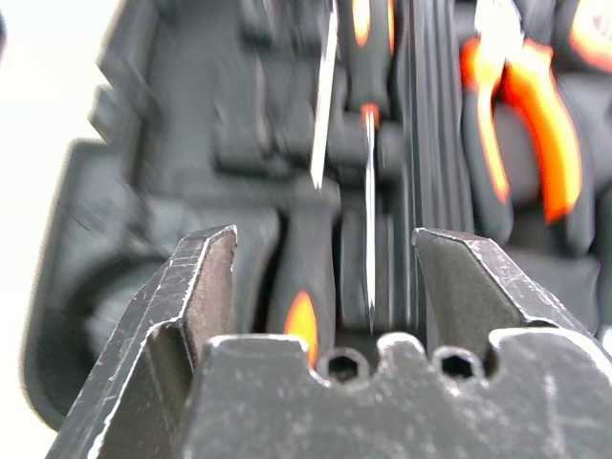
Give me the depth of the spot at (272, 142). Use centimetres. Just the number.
16.8
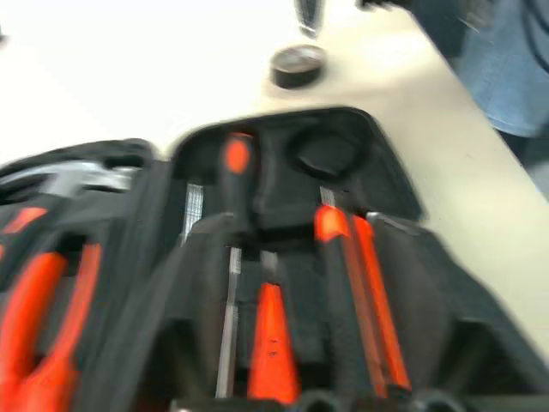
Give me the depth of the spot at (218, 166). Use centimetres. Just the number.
22.4
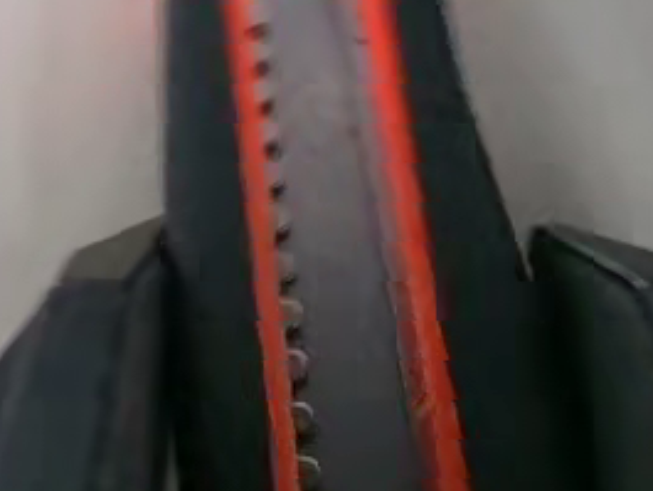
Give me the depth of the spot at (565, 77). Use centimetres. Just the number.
11.1
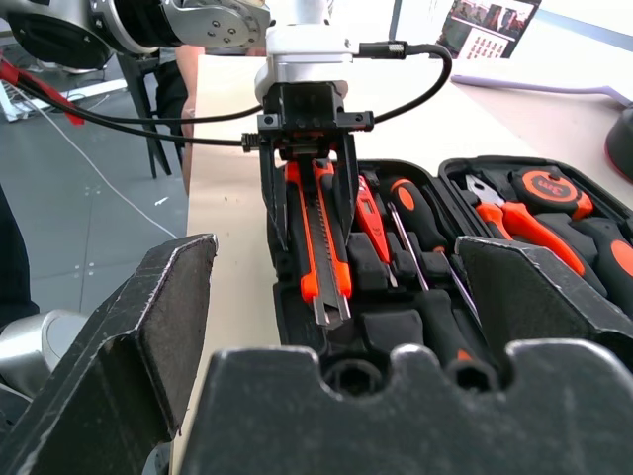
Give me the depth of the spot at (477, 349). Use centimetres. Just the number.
22.0
